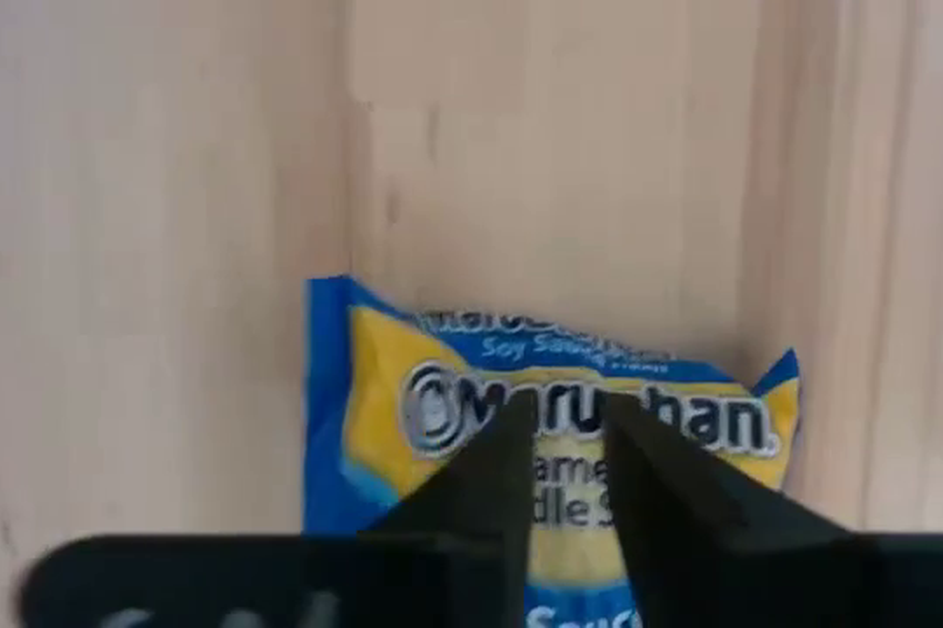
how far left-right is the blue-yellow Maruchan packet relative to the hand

I'd say 3.6 cm to the left.

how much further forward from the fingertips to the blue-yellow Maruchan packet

Estimated 2.1 cm.

